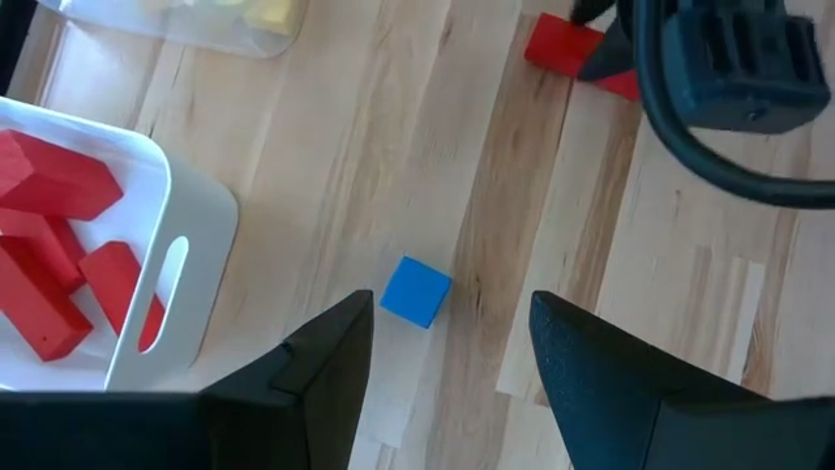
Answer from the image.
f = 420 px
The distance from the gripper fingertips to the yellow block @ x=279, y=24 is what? roughly 9.4 inches
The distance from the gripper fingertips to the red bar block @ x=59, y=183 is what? roughly 9.5 inches
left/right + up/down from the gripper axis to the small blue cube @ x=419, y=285 0.4 inches left, 1.8 inches down
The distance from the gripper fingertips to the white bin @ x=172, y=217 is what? roughly 6.0 inches
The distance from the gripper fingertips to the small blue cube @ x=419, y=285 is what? roughly 4.6 inches
